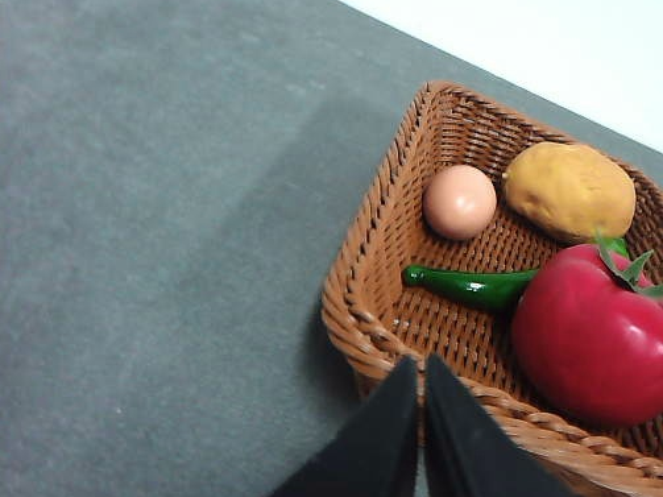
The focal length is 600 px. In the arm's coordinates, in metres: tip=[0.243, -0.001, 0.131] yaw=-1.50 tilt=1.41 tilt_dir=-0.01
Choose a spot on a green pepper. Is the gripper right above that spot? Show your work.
Green pepper: pixel (469, 286)
Spot straight below the gripper: below the picture
Error right in the picture ≈ 0.061 m
Error up in the picture ≈ 0.160 m
Picture right, in the arm's axes = (cos(yaw), sin(yaw)) = (cos(-1.50), sin(-1.50)) = (0.071, -0.997)
Picture up, in the arm's axes = (-sin(yaw), cos(yaw)) = (0.997, 0.071)
Move = error right · picture right + error up · picture up = 0.061 · (0.071, -0.997) + 0.160 · (0.997, 0.071) = (0.164, -0.049) m
New position = tip + move = (0.243, -0.001) + (0.164, -0.049) = (0.407, -0.050) m
Length of the move = √(0.164² + (-0.049)²) = 0.171 m
Lined up (within 0.02 m)? 0.171 ≥ 0.02, so no
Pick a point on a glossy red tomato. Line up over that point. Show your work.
Glossy red tomato: pixel (603, 339)
Spot straight below the gripper: below the picture
Error right in the picture ≈ 0.100 m
Error up in the picture ≈ 0.099 m
Picture right, in the arm's axes = (cos(yaw), sin(yaw)) = (cos(-1.50), sin(-1.50)) = (0.071, -0.997)
Picture up, in the arm's axes = (-sin(yaw), cos(yaw)) = (0.997, 0.071)
Move = error right · picture right + error up · picture up = 0.100 · (0.071, -0.997) + 0.099 · (0.997, 0.071) = (0.106, -0.093) m
New position = tip + move = (0.243, -0.001) + (0.106, -0.093) = (0.349, -0.094) m
Length of the move = √(0.106² + (-0.093)²) = 0.141 m
Lined up before moving (within 0.02 m)? 0.141 ≥ 0.02, so no
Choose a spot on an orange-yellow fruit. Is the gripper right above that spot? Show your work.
Orange-yellow fruit: pixel (570, 189)
Spot straight below the gripper: below the picture
Error right in the picture ≈ 0.122 m
Error up in the picture ≈ 0.251 m
Picture right, in the arm's axes = (cos(yaw), sin(yaw)) = (cos(-1.50), sin(-1.50)) = (0.071, -0.997)
Picture up, in the arm's axes = (-sin(yaw), cos(yaw)) = (0.997, 0.071)
Move = error right · picture right + error up · picture up = 0.122 · (0.071, -0.997) + 0.251 · (0.997, 0.071) = (0.259, -0.104) m
New position = tip + move = (0.243, -0.001) + (0.259, -0.104) = (0.502, -0.105) m
Length of the move = √(0.259² + (-0.104)²) = 0.279 m
Lined up (within 0.02 m)? 0.279 ≥ 0.02, so no
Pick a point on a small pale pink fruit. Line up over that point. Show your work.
Small pale pink fruit: pixel (460, 201)
Spot straight below the gripper: below the picture
Error right in the picture ≈ 0.050 m
Error up in the picture ≈ 0.211 m
Picture right, in the arm's axes = (cos(yaw), sin(yaw)) = (cos(-1.50), sin(-1.50)) = (0.071, -0.997)
Picture up, in the arm's axes = (-sin(yaw), cos(yaw)) = (0.997, 0.071)
Move = error right · picture right + error up · picture up = 0.050 · (0.071, -0.997) + 0.211 · (0.997, 0.071) = (0.214, -0.035) m
New position = tip + move = (0.243, -0.001) + (0.214, -0.035) = (0.457, -0.036) m
Length of the move = √(0.214² + (-0.035)²) = 0.217 m
Lined up before moving (within 0.02 m)? 0.217 ≥ 0.02, so no
